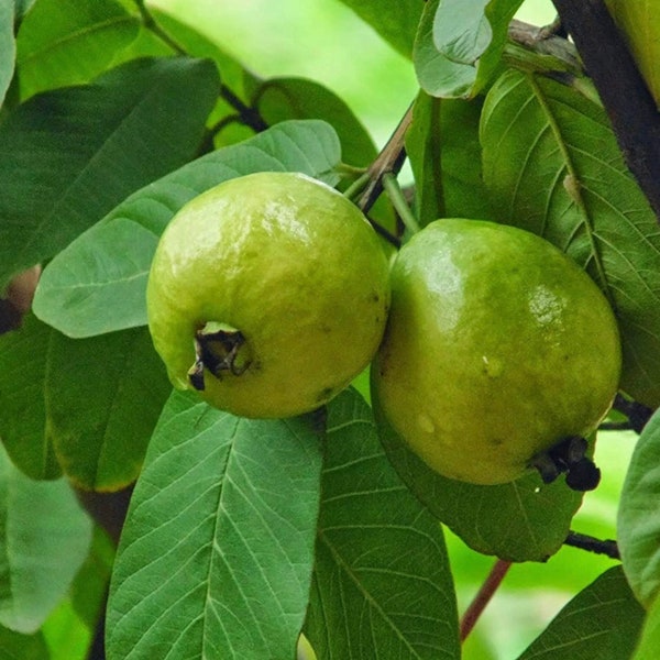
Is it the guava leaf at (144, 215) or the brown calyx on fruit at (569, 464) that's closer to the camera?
the brown calyx on fruit
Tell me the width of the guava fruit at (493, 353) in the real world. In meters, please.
0.062 m
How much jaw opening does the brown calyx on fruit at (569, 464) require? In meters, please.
0.016 m
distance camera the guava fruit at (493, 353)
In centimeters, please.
44.3 cm
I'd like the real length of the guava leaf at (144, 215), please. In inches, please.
3.9 in
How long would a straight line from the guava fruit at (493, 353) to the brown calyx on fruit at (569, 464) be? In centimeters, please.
3.5 cm
